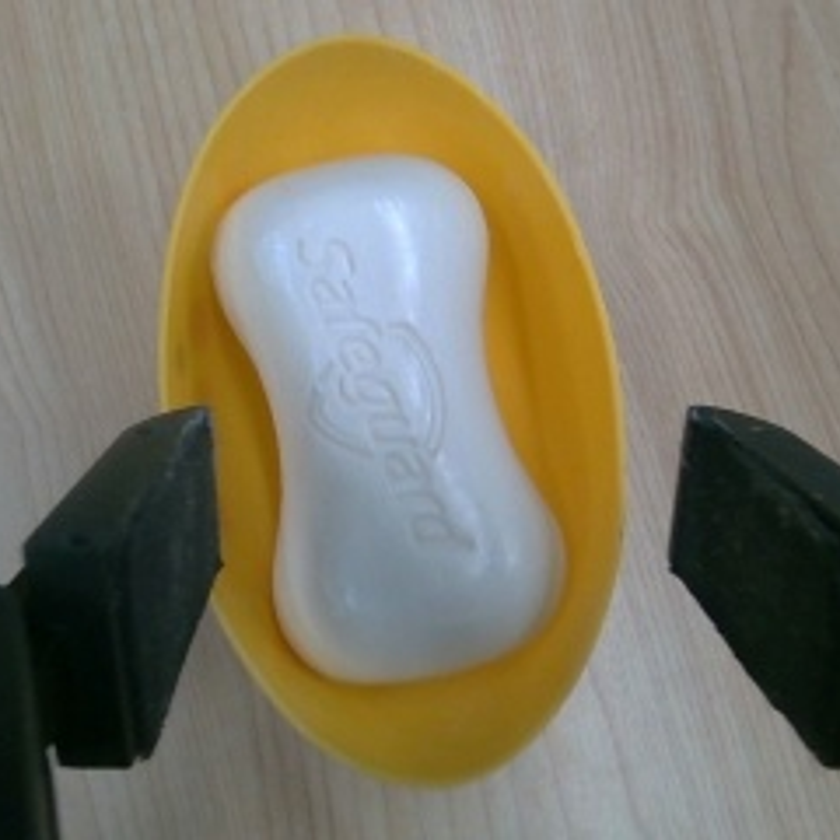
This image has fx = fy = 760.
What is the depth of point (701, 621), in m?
0.176
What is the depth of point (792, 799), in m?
0.170
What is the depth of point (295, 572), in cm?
12.7
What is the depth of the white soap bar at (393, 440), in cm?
13.1
